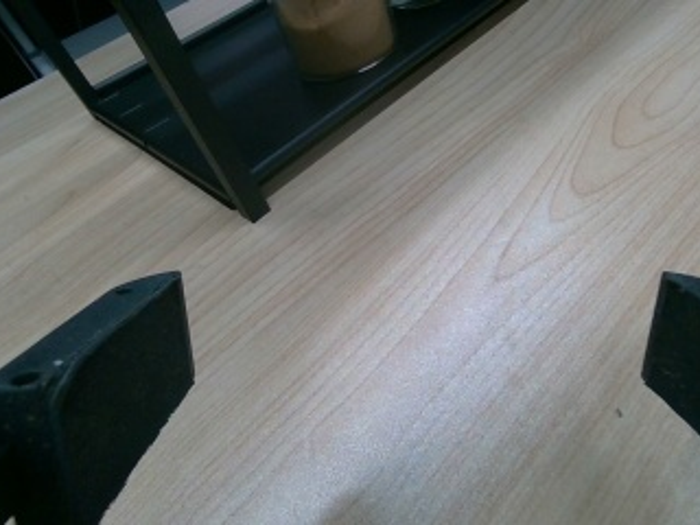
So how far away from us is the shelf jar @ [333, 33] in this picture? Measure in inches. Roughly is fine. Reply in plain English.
About 9 inches from the camera.
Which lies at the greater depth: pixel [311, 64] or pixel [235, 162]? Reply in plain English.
Pixel [311, 64] sits farther back.
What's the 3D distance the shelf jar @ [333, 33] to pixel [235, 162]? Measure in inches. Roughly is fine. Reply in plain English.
Approximately 4 inches.
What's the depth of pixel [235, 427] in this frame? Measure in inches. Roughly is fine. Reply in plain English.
It's 5 inches away.
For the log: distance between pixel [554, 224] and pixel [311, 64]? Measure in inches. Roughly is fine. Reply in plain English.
Somewhere around 6 inches.
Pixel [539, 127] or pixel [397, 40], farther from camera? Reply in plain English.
Pixel [397, 40] is more distant.
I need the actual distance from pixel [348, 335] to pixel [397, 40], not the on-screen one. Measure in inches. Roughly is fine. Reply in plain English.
Just about 7 inches.
